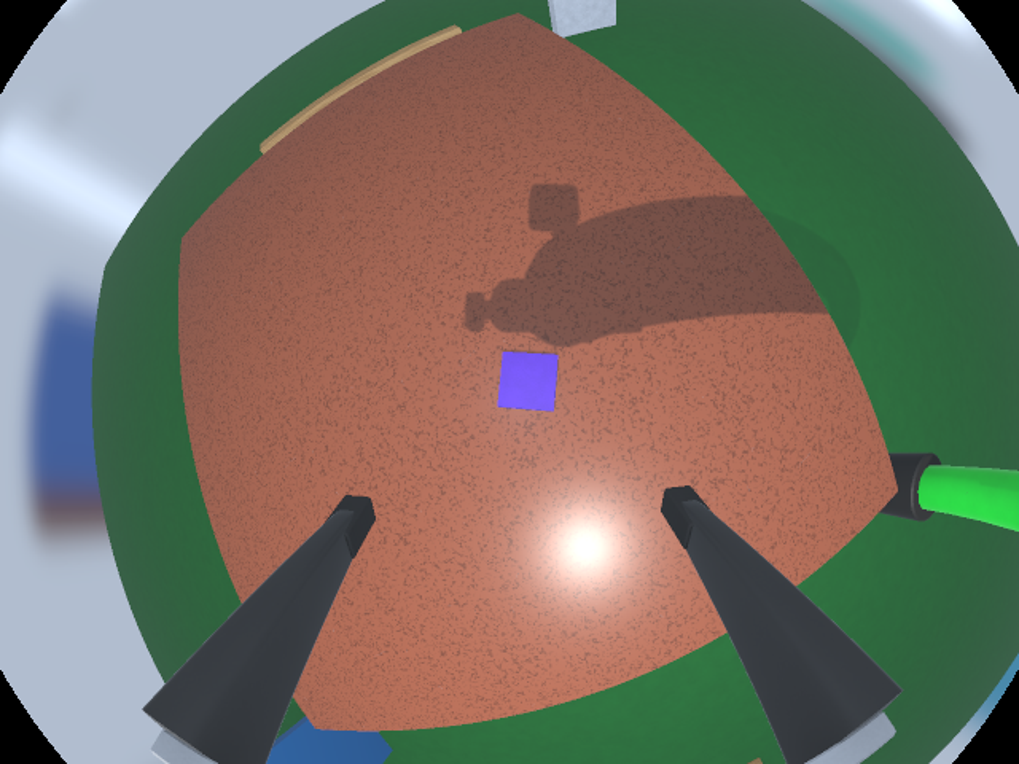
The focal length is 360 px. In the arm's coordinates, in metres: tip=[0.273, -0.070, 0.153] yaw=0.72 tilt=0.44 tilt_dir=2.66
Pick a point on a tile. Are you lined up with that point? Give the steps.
Tile: pixel (527, 381)
Spot straight below the gripper: (560, 460)
Gap right in the image ≈ -0.028 m
Gap up in the image ≈ 0.079 m
Image right, in the arm's axes = (cos(yaw), sin(yaw)) = (cos(0.72), sin(0.72)) = (0.752, 0.659)
Image up, in the arm's axes = (-sin(yaw), cos(yaw)) = (-0.659, 0.752)
Move = gap right × image right + gap up × image up = -0.028 × (0.752, 0.659) + 0.079 × (-0.659, 0.752) = (-0.073, 0.041) m
Goal = tip + move = (0.273, -0.070) + (-0.073, 0.041) = (0.200, -0.029) m
Distance to move = √((-0.073)² + 0.041²) = 0.084 m
Lined up (within 0.02 m)? 0.084 ≥ 0.02, so no
